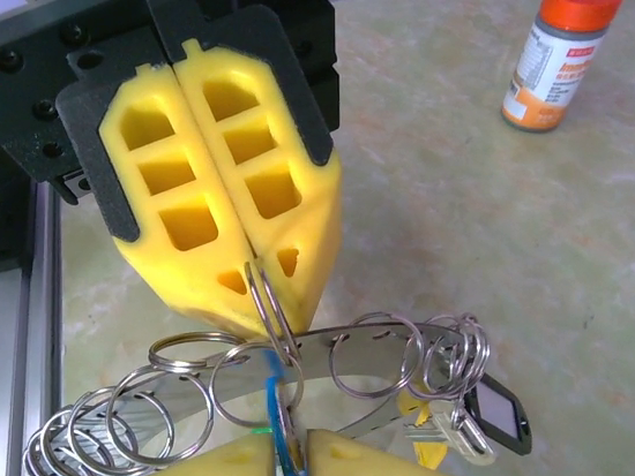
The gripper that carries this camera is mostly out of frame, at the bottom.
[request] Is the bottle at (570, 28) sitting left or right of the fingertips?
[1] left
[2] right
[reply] [2] right
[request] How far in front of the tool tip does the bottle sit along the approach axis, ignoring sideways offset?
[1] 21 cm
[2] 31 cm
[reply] [2] 31 cm
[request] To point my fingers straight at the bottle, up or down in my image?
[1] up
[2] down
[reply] [1] up
